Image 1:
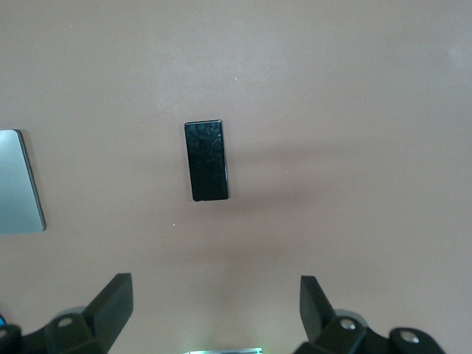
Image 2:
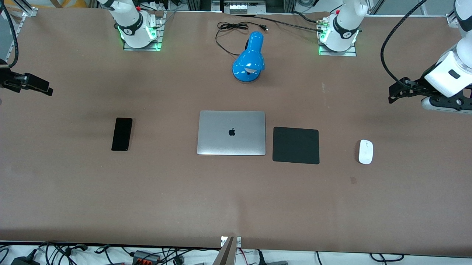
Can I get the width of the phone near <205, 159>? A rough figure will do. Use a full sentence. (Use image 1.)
The estimated width of the phone near <205, 159> is 7cm.

